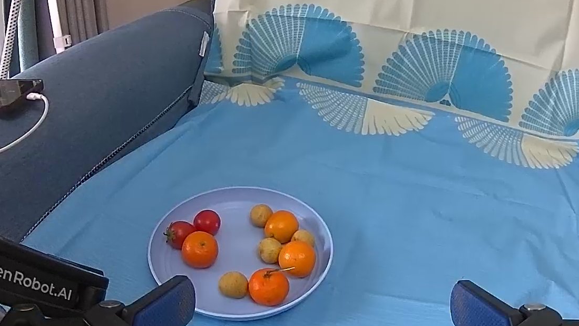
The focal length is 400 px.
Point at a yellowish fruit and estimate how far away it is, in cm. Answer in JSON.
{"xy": [258, 214], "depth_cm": 44.8}
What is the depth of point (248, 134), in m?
0.629
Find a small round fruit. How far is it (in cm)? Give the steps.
Pixel: (200, 250)
Opposite edges: (193, 267), (207, 233)
Size in the image = sqrt((207 - 193)^2 + (267 - 233)^2) = 37 px
Physical size ≈ 3.8 cm
Distance from the camera = focal length * physical size / size in the image = 400 * 3.8 / 37 = 41.1 cm
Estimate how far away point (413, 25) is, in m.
0.676
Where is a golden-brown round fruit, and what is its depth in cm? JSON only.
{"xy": [232, 283], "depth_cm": 36.2}
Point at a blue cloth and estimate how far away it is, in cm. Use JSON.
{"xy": [420, 209], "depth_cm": 50.7}
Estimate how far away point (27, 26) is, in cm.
69.6
